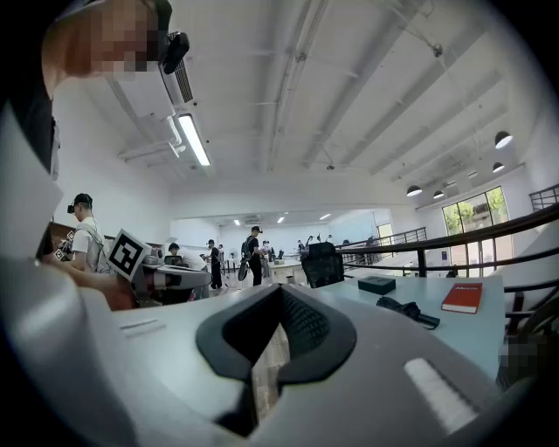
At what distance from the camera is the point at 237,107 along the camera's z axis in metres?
1.86

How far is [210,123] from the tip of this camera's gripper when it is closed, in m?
3.04

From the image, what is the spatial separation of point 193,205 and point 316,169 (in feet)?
13.01

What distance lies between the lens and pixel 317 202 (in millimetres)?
3989

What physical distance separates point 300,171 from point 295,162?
35.7 centimetres

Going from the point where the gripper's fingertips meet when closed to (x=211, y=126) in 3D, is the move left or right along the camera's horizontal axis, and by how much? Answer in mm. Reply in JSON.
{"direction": "left", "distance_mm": 1382}

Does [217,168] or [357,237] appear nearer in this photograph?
[217,168]

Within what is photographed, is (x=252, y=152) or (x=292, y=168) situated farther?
(x=292, y=168)

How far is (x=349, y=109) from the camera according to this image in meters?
2.17

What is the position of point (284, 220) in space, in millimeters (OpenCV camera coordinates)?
(84, 39, 5143)

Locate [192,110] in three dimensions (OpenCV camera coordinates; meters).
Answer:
(-1.521, -1.855, 1.586)

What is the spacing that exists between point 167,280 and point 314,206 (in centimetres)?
398.1

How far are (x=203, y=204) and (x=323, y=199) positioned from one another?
3615 millimetres

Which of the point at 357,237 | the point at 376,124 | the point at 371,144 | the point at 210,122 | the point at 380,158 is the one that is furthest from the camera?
the point at 357,237

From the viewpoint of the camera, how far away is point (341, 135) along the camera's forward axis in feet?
9.73

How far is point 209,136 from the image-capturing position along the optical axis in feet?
7.58

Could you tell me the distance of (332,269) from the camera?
1.45 m

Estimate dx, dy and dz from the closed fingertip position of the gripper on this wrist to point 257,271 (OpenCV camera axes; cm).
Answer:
(-64.9, 133.1, 318.3)

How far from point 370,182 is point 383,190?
677 millimetres

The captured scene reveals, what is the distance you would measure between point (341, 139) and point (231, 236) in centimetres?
506.9

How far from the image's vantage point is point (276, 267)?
3341mm

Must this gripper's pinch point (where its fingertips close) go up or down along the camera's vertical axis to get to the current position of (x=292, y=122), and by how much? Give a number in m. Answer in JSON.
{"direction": "up", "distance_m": 2.121}

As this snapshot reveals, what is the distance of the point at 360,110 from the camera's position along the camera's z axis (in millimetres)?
2180

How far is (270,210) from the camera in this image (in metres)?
3.67

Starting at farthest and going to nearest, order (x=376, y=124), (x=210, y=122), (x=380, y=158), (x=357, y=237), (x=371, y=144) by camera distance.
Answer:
(x=357, y=237), (x=380, y=158), (x=371, y=144), (x=376, y=124), (x=210, y=122)

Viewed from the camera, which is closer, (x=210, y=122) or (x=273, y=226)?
(x=210, y=122)

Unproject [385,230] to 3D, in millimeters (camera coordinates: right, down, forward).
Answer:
(4232, 436, 4568)
